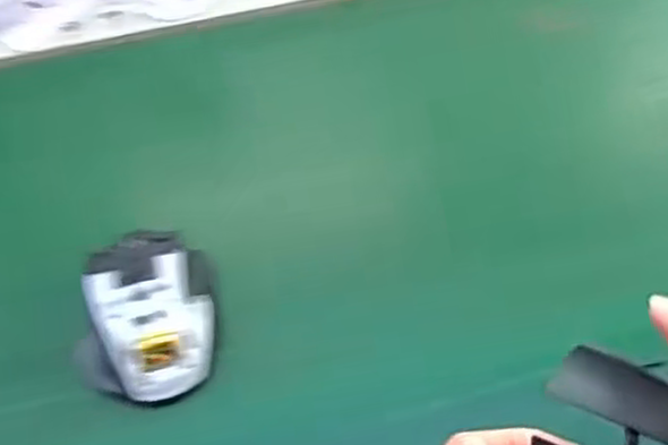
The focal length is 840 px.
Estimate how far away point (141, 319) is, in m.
0.47
